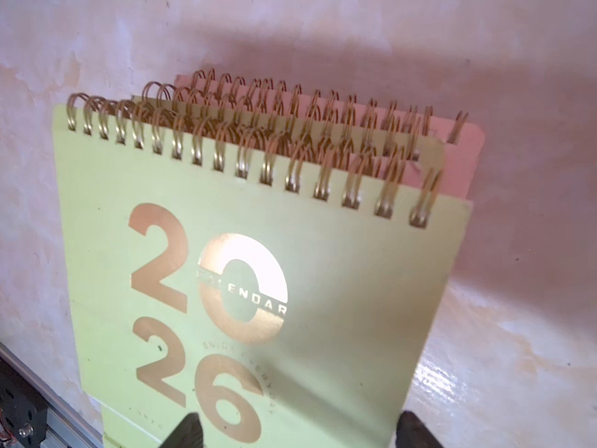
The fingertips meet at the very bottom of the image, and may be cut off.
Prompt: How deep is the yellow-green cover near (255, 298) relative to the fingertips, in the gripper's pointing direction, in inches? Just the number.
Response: 0.8

